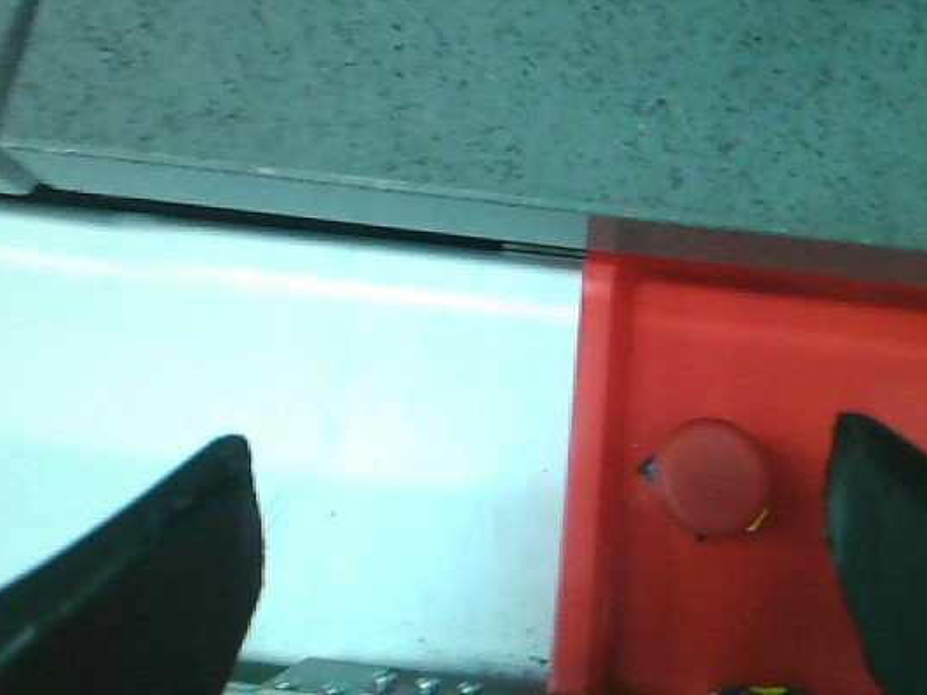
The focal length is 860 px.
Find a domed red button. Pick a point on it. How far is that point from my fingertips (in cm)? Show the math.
Where the fingertips would meet: pixel (556, 492), depth ~ 11.7 cm
Domed red button: pixel (708, 472), depth ~ 28.0 cm
Forward = object depth - fingertip depth = 28.0 - 11.7 = 16.3 cm
Right of the fingertips ~ 5.4 cm
Down from the fingertips ~ 3.9 cm
Straight-line distance = sqrt(forward**2 + right**2 + down**2) = sqrt(16.3**2 + 5.4**2 + 3.9**2) = 17.6 cm
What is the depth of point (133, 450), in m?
0.361
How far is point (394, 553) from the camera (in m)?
0.347
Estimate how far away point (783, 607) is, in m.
0.339
